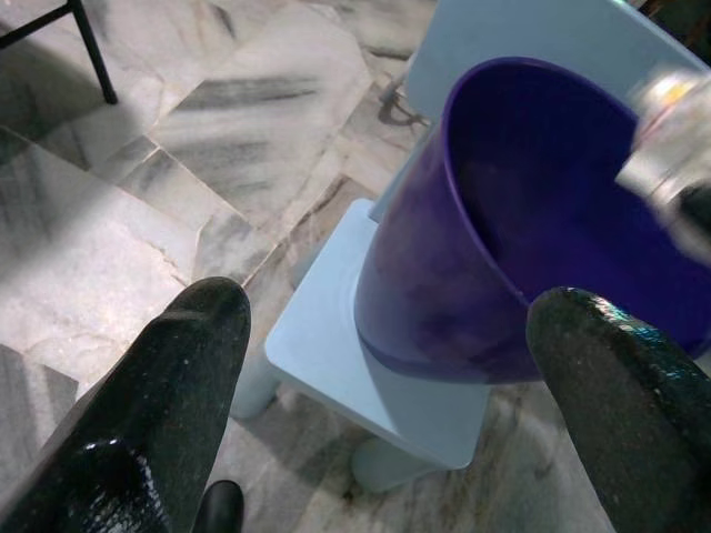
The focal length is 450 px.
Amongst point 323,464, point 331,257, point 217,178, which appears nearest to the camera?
point 331,257

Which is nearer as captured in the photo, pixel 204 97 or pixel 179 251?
pixel 179 251

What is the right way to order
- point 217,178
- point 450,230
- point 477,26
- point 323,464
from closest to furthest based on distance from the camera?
1. point 450,230
2. point 477,26
3. point 323,464
4. point 217,178

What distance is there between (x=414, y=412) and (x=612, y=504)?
0.51 metres

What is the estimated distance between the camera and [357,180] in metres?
1.05

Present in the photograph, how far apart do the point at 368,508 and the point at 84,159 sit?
2.687 feet

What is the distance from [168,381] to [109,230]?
860 mm

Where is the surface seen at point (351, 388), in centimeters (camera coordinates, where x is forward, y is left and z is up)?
(54.3, 1.0, -14.4)

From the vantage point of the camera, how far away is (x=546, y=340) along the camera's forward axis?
0.10m

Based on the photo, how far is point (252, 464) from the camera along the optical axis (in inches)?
28.56

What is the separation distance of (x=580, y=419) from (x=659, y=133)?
221mm

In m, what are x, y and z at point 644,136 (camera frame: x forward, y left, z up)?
(0.247, -0.157, 0.073)

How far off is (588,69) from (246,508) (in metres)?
0.74

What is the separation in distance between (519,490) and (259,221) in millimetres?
742

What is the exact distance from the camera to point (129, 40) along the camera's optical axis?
98.7cm

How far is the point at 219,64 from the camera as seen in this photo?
1048 millimetres

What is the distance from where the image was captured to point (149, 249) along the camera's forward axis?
2.684 ft

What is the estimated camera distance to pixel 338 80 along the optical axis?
1168mm

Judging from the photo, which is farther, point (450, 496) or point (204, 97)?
point (204, 97)

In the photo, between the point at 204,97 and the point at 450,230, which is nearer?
the point at 450,230

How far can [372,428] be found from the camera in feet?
1.78

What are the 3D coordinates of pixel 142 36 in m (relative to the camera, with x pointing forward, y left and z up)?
(1.005, 0.487, 0.522)

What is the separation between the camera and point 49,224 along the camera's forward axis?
0.78 m
